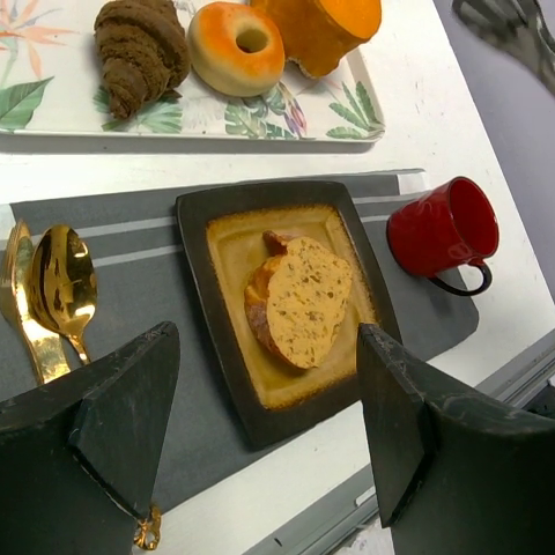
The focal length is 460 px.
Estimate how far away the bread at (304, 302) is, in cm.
40.1
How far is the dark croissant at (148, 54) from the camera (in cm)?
33.6
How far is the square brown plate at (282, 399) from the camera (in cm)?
37.7
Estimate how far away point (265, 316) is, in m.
0.344
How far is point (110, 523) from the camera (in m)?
0.091
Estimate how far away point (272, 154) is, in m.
0.437
